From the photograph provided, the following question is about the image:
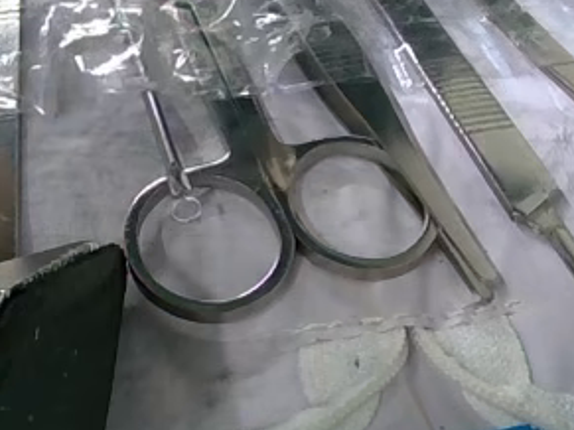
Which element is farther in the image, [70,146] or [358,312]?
[70,146]

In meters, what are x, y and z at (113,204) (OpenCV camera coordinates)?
(-0.026, -0.002, 0.114)

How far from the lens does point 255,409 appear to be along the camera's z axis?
9.3 centimetres

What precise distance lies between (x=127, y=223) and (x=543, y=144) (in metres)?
0.066

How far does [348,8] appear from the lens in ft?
0.482

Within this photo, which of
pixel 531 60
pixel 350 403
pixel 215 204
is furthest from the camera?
pixel 531 60

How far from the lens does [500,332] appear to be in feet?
0.322

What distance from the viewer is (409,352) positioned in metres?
0.096

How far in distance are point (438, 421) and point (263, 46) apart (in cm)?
7.7

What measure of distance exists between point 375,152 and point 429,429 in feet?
0.153

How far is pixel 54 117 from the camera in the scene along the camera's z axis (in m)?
0.124

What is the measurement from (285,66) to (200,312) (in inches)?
2.10

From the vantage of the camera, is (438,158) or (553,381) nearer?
(553,381)

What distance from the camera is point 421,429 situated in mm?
90

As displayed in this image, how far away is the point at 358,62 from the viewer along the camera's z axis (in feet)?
0.445

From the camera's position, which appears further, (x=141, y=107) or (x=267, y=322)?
(x=141, y=107)

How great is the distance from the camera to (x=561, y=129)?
12.5cm

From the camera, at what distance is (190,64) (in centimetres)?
13.5

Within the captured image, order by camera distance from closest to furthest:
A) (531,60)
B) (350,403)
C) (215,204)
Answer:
(350,403), (215,204), (531,60)

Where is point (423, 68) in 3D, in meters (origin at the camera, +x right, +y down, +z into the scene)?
(0.024, -0.026, 0.136)

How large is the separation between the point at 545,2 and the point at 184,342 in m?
0.100

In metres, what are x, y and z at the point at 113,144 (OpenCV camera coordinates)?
(-0.027, -0.011, 0.121)
